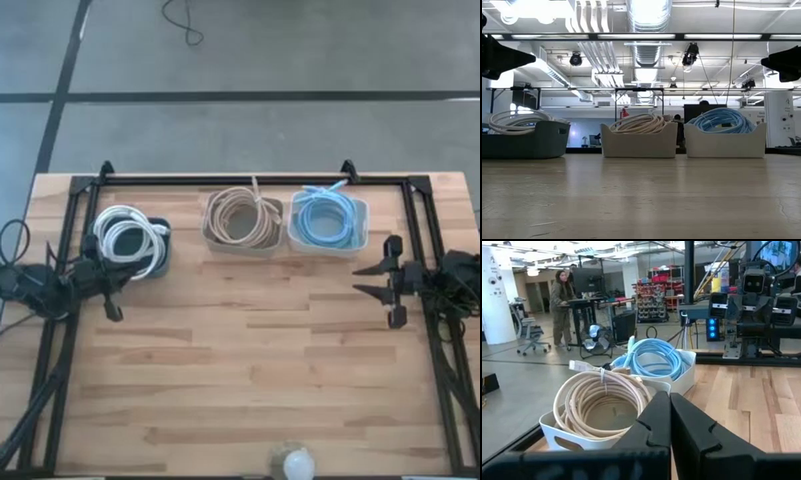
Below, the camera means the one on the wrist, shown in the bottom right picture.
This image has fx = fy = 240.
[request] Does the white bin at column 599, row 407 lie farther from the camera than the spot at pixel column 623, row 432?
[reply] Yes
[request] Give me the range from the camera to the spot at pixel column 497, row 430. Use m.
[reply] 1.962
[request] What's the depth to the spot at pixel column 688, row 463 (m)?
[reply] 0.075
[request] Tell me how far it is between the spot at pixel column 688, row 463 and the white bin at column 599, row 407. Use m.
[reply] 0.383
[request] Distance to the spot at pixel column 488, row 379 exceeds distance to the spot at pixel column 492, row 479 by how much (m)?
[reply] 2.779
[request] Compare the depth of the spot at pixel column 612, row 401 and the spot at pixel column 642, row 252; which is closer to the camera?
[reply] spot at pixel column 612, row 401
